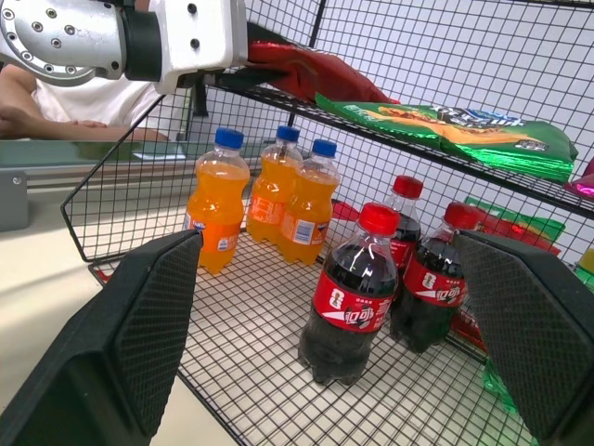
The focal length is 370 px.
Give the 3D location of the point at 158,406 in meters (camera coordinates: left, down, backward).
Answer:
(0.027, 0.037, -0.073)

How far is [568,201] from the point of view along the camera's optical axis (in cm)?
19.9

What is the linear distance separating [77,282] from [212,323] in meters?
0.138

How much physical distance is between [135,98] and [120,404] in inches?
41.27

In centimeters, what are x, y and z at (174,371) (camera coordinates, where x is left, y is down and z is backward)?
(2.7, 3.3, -8.1)

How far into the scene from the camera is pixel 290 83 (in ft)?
0.935

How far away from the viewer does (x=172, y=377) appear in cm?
8.0

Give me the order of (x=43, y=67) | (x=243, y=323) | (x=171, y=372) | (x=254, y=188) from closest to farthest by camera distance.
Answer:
(x=171, y=372) < (x=43, y=67) < (x=243, y=323) < (x=254, y=188)

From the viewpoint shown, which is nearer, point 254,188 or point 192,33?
point 192,33

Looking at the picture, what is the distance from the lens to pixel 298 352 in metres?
0.336

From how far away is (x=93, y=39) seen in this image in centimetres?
22.2

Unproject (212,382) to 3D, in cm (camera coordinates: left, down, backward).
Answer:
(6.4, 12.6, -28.7)

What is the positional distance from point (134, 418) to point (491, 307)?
80 mm

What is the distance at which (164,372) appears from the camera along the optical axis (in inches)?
2.99

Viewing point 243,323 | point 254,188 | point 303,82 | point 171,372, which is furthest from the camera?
point 254,188

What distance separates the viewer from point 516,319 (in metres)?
0.076

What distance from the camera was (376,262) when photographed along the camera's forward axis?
28.2 cm

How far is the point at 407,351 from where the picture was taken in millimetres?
385

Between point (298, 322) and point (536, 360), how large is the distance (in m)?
0.323

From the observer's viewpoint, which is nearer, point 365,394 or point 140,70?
point 140,70

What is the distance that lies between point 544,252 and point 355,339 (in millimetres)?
236

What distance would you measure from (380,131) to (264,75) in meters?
0.113

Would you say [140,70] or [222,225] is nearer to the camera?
[140,70]
